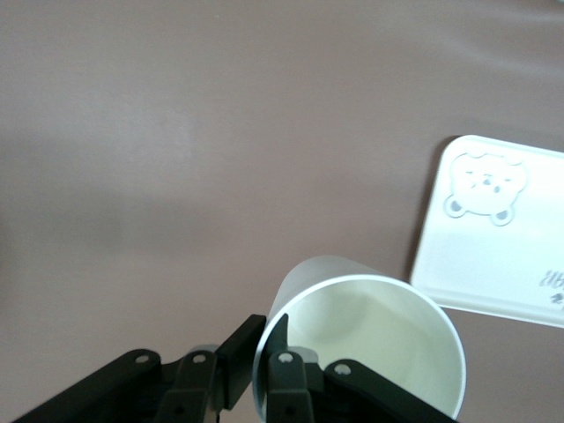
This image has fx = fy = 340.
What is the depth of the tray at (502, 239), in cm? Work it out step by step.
True size ≈ 22.5 cm
Edges: (484, 314), (514, 144)
Size in the image = sqrt((514 - 484)^2 + (314 - 144)^2) = 173 px
Distance from the camera = focal length * true size / size in the image = 340 * 22.5 / 173 = 44.2 cm
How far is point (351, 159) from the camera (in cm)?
42.7
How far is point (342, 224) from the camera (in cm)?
44.0
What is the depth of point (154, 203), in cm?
43.3
